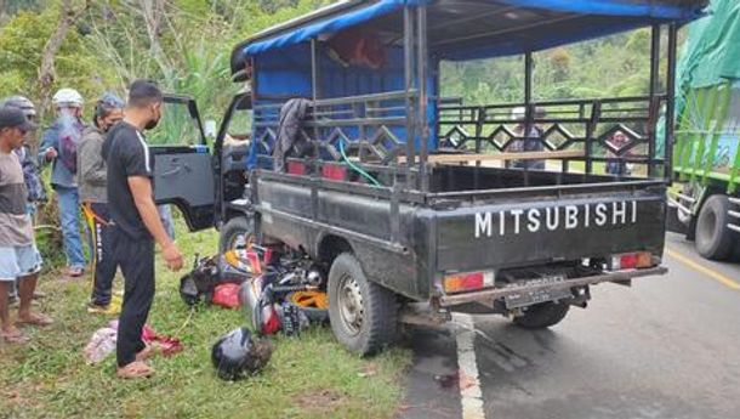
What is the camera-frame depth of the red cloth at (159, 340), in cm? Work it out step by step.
Opposite edges: (142, 334), (181, 350)
Real size across the line of sight ≈ 29.5 cm
Apparent size = √((181 − 142)² + (350 − 334)²) = 42 px
Focal length ≈ 730 px
Depth = focal length × real size / apparent size = 730 × 29.5 / 42 = 512.7 cm
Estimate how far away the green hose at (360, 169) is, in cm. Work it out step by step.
Opposite edges: (338, 139), (379, 186)
Real size across the line of sight ≈ 41.7 cm
Apparent size = √((379 − 338)² + (186 − 139)²) = 62 px
Depth = focal length × real size / apparent size = 730 × 41.7 / 62 = 491.0 cm
